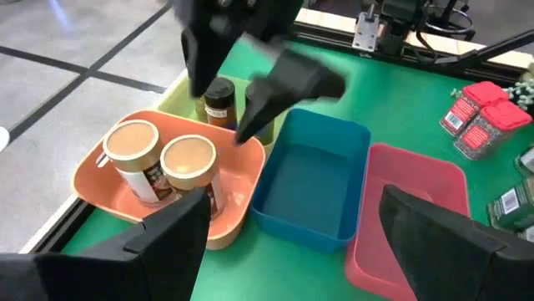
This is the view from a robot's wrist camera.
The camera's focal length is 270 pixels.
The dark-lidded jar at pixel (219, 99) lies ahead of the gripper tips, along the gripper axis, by 27.4 cm.
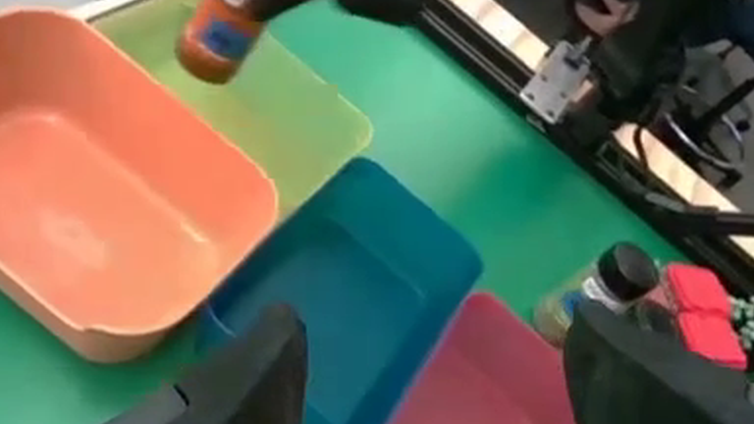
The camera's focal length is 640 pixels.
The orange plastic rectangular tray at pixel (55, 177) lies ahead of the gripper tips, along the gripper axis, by 30.7 cm.
